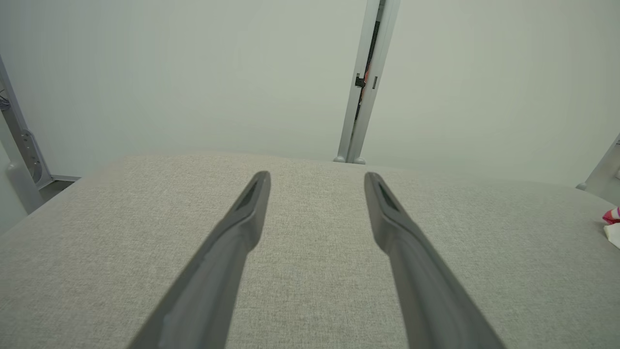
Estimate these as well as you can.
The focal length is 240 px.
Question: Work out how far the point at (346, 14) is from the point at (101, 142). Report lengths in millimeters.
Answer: 821 mm

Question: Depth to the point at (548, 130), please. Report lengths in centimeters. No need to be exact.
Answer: 77 cm

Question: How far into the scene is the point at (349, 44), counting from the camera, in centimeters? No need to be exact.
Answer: 63 cm

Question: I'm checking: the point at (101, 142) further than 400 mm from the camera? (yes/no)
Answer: Yes

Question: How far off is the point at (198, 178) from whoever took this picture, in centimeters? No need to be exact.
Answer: 35 cm

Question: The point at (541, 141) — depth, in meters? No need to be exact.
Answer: 0.79 m

